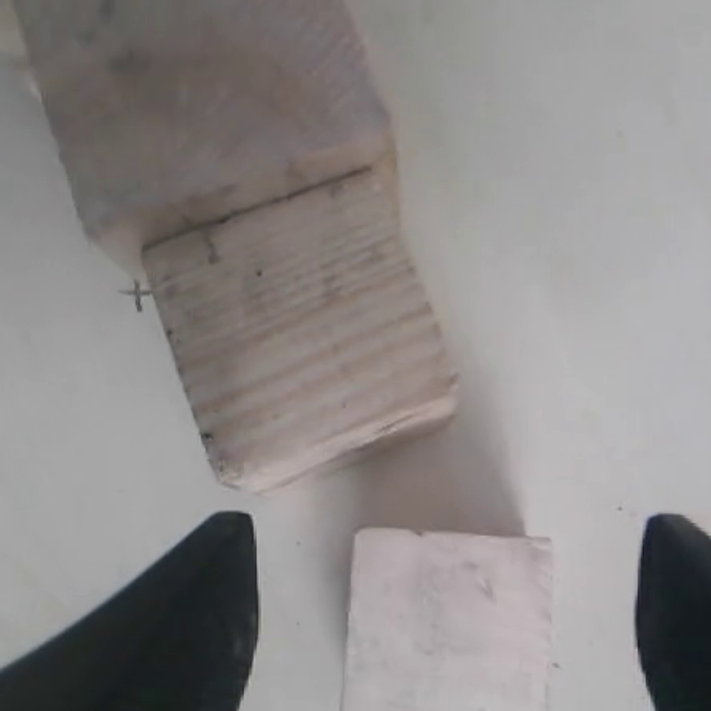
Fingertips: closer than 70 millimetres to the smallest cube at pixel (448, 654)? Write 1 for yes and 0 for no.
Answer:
1
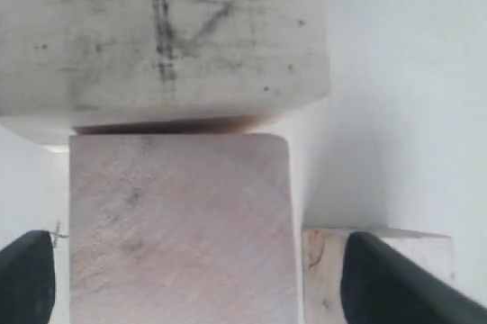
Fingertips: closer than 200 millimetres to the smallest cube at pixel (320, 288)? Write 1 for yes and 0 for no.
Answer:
1
